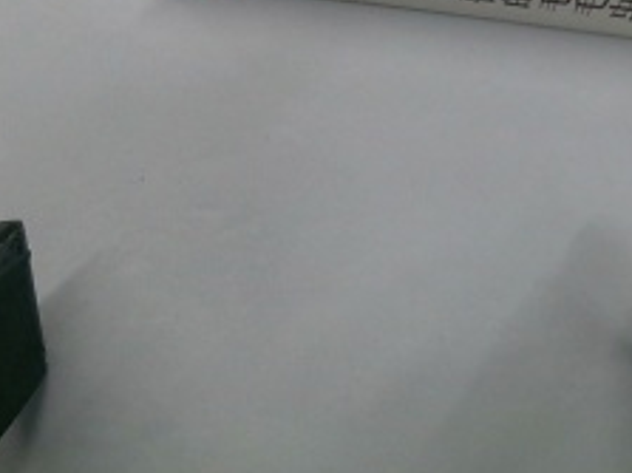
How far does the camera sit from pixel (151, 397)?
About 9.2 centimetres.

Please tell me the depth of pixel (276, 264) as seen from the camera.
About 10.1 centimetres.

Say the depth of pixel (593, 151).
About 11.2 centimetres.

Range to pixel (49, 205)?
About 10.5 centimetres.

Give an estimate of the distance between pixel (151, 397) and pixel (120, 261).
About 2.3 centimetres.

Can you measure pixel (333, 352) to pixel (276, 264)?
About 1.7 centimetres.

